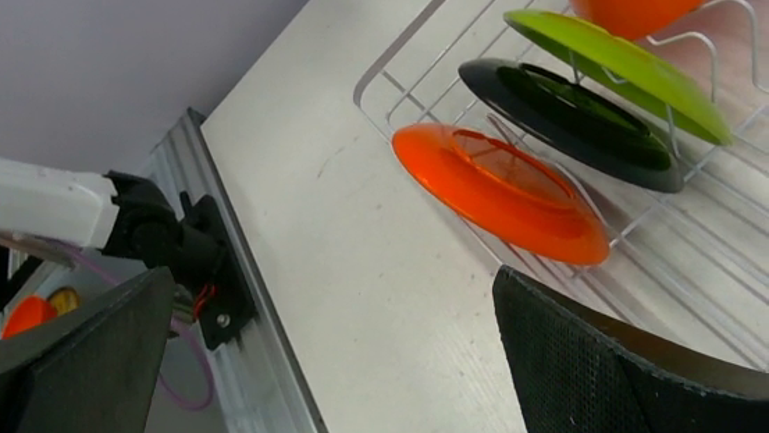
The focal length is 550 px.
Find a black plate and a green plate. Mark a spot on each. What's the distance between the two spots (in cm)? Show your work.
Black plate: pixel (556, 110), depth ≈ 29.2 cm
Green plate: pixel (622, 66), depth ≈ 26.4 cm
Gap in the image plane ≈ 2.7 cm
Depth gap = 29.2 - 26.4 = 2.8 cm
Straight-line distance = √(gap in the image plane² + depth gap²) = √(2.7² + 2.8²) = 3.9 cm
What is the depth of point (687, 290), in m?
0.32
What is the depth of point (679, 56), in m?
0.38
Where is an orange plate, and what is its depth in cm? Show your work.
Pixel: (501, 190)
Edge pixels: (397, 131), (608, 248)
Size in pixels = √((608 - 397)² + (248 - 131)²) = 241 px
Real size ≈ 14.0 cm
Depth = focal length · real size / size in pixels = 550 · 14.0 / 241 = 32.0 cm
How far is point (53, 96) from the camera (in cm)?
73.7
